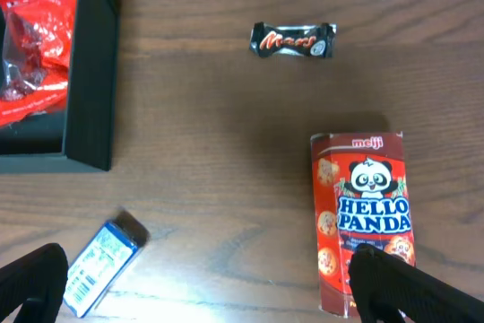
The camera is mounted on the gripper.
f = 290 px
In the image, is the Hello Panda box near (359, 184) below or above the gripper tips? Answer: Above
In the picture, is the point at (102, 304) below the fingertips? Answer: Yes
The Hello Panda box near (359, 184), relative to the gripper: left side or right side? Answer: Right
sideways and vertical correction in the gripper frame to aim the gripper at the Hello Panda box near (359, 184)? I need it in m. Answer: Right 0.120 metres and down 0.041 metres
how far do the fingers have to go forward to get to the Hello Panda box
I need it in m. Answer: About 0.129 metres
